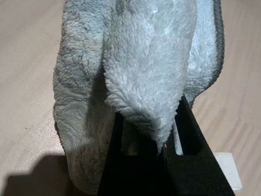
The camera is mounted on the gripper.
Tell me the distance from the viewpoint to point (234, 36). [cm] around 29.1 centimeters
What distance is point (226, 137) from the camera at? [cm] around 26.0 centimeters
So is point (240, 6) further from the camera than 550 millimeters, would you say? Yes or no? no
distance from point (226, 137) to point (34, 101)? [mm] around 194 millimeters
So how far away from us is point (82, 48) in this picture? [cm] around 11.6 centimeters
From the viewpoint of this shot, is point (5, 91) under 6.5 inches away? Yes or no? no
